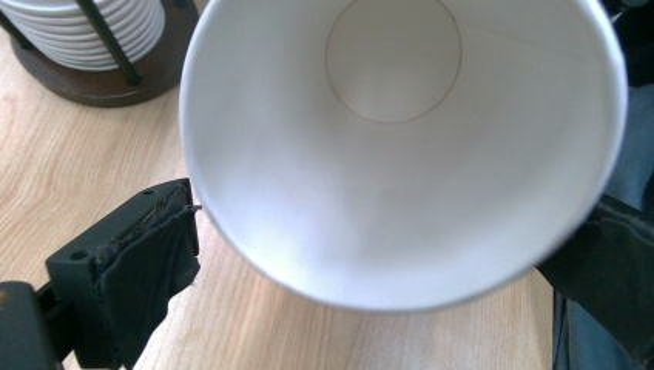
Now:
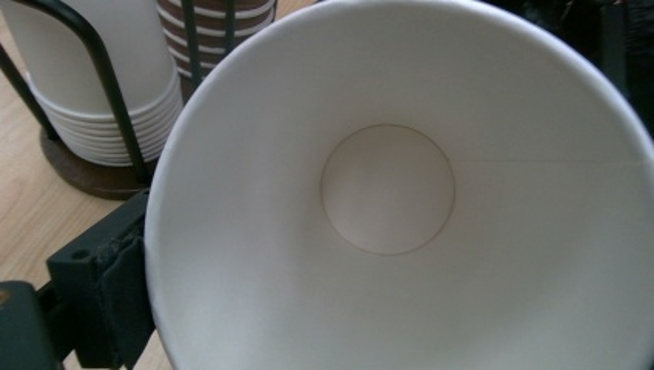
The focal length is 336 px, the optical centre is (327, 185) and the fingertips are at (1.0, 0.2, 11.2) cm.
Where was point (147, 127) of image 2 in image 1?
[120, 18]
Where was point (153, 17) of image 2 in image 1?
out of view
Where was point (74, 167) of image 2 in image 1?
[59, 76]
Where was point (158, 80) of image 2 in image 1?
out of view
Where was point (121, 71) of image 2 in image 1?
out of view
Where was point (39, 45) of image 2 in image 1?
out of view
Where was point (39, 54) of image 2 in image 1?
out of view
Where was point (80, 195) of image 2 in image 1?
[75, 106]
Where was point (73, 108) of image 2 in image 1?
[30, 2]
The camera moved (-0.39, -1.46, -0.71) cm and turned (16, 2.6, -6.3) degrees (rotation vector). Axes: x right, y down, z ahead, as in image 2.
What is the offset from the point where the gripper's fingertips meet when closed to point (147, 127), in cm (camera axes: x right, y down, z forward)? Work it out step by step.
Match in image 1: (120, 18)
Lens distortion: small
Without the rotation = (120, 18) rotated by (-16, -2.6, 6.3) degrees = (134, 100)
Shift in y = 100 - 127 = -27 px
Pixels from centre = 100 - 185 = -85 px
Depth = (focal length * move down - pixels from centre * move ahead) / shift = (336 * (-1.46) - (-85) * (-0.71)) / (-27) = (-490.56 - 60.35) / (-27) = -550.91 / (-27) = 20.4 cm
Right of the camera = (x - centre x) * depth / focal length = (147 - 327) * 20.4 / 336 = -10.9 cm
Down from the camera = (y - centre y) * depth / focal length = (127 - 185) * 20.4 / 336 = -3.5 cm
Offset = (right, down, depth) - fingertips = (-10.9, -3.5, 20.4) - (1.0, 0.2, 11.2) = (-11.9, -3.7, 9.2) cm
Would closing now pinch that exact spot? no
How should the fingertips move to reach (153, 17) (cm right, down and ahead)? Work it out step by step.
Match in image 1: out of view, so can't triangulate
Estimated depth ≈ 17.0 cm
Right of the camera = (x - centre x) * depth / focal length = (153 - 327) * 17.0 / 336 = -8.8 cm
Down from the camera = (y - centre y) * depth / focal length = (17 - 185) * 17.0 / 336 = -8.5 cm
Offset = (right, down, depth) - fingertips = (-8.8, -8.5, 17.0) - (1.0, 0.2, 11.2) = (-9.8, -8.7, 5.8) cm
Would closing now pinch that exact spot? no
